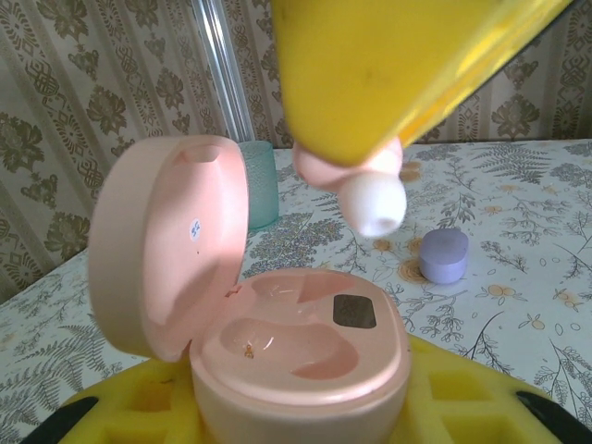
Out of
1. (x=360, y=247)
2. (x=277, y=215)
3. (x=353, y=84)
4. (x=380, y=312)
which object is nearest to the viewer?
(x=353, y=84)

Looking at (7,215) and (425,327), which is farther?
(7,215)

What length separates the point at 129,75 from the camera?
0.58 m

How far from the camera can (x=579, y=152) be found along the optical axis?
48.2 centimetres

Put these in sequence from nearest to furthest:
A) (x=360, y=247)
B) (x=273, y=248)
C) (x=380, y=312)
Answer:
(x=380, y=312) < (x=360, y=247) < (x=273, y=248)

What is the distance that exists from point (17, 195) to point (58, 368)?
0.25 meters

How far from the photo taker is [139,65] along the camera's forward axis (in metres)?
0.59

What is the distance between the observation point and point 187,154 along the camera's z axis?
0.221 ft

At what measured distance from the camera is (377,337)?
0.207ft

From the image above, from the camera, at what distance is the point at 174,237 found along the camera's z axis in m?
0.07

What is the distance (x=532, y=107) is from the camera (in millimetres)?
573

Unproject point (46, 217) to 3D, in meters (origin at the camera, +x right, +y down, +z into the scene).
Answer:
(-0.336, -0.006, 0.475)

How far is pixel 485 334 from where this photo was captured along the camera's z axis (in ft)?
0.86

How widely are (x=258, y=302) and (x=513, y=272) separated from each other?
12.13 inches

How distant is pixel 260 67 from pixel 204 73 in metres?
0.11

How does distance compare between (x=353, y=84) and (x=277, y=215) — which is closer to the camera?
(x=353, y=84)

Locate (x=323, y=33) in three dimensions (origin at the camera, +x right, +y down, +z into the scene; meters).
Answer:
(0.003, -0.025, 0.047)

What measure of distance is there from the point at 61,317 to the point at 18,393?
0.09 metres

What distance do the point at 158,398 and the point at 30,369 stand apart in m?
0.34

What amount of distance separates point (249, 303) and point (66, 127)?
544mm

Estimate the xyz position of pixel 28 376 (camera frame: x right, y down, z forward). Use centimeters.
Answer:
(-23.5, 13.3, 31.0)

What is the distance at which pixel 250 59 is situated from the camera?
0.73m
